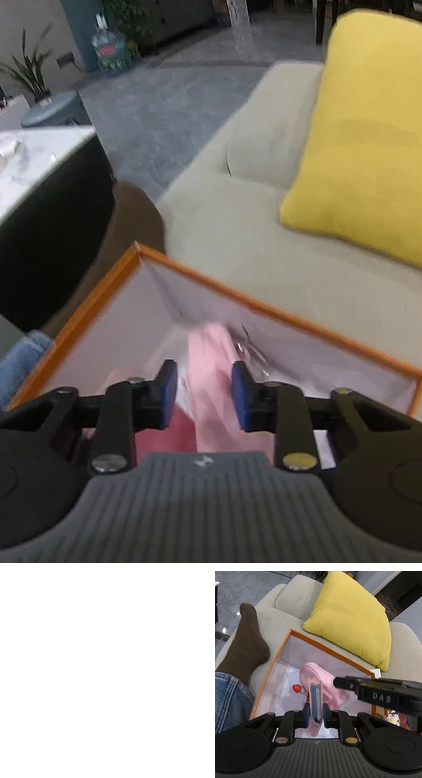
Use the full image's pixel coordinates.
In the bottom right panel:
Question: Determine the distance from the brown sock at (248, 642) to the spot at pixel (251, 704).
Answer: approximately 143 millimetres

Question: I need to know: is the pale sofa at (284, 617) over 600 millimetres from the camera? Answer yes or no.
Answer: no

Question: From where this photo was taken, how far away is the brown sock at (248, 642)?
Answer: approximately 240 millimetres

Question: how far away is the pink card holder at (315, 709) from the small red charm at (296, 688)
Answer: approximately 172 millimetres

Question: the camera and the yellow cushion at (350, 618) more than 600 millimetres apart? Answer yes or no.
Answer: no

Question: What's the depth of the small red charm at (296, 688) in this frame?
Answer: approximately 294 millimetres

